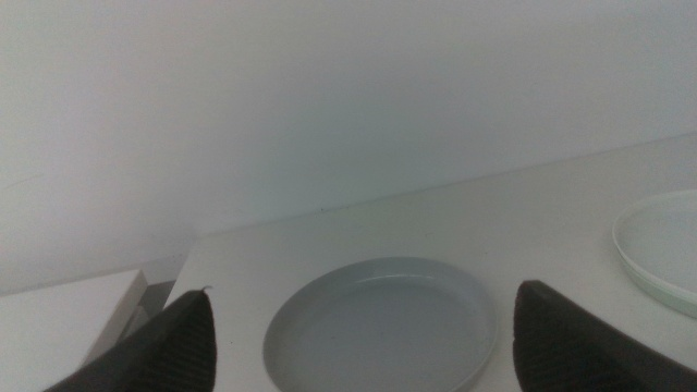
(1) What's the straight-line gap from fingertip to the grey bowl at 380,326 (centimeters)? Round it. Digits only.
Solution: 31
